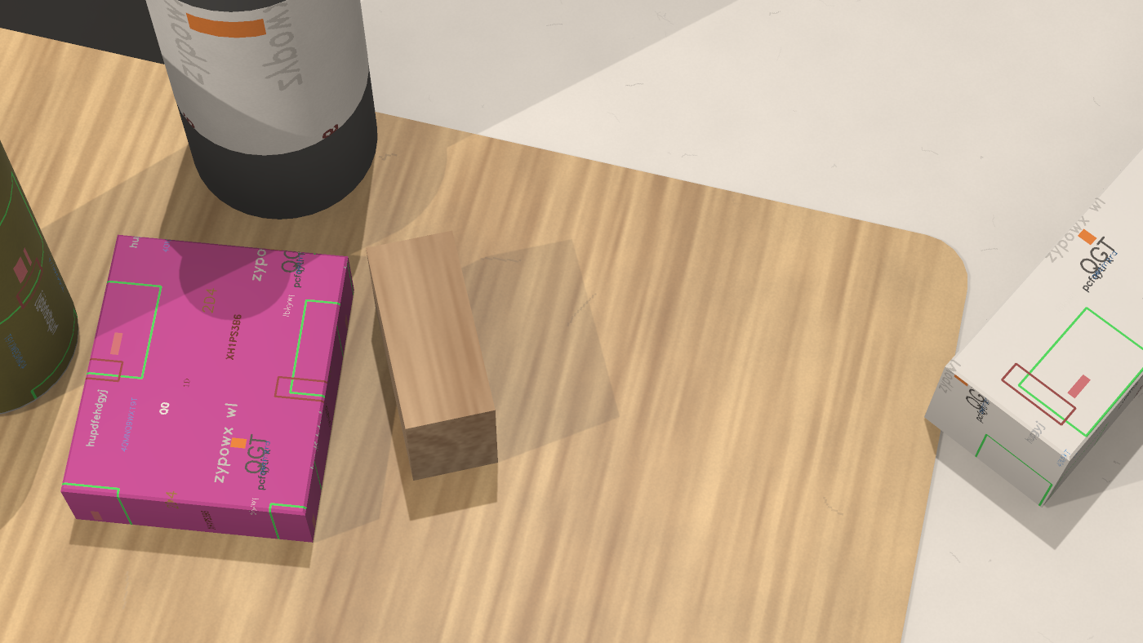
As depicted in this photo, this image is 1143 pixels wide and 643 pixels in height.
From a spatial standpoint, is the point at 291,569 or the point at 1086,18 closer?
the point at 291,569

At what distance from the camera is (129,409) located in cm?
60.8

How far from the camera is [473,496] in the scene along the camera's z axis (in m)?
0.623

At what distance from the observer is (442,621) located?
1.989ft

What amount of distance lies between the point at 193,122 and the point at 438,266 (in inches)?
3.44

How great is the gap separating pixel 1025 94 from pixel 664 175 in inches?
4.86

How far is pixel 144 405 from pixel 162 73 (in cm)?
13.2

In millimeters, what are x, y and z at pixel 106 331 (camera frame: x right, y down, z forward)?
(-137, 3, 619)

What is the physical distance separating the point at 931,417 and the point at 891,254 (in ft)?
0.192

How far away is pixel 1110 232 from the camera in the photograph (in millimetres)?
622

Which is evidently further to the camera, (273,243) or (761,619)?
(273,243)

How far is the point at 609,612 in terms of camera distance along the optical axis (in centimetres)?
60.8

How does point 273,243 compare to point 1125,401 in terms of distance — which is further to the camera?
point 273,243

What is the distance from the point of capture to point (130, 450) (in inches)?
23.72

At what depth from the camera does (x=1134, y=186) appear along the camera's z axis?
62.9 centimetres

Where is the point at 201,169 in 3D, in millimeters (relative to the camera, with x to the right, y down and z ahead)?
(-117, -48, 660)

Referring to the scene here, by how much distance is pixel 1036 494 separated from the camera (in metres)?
0.619
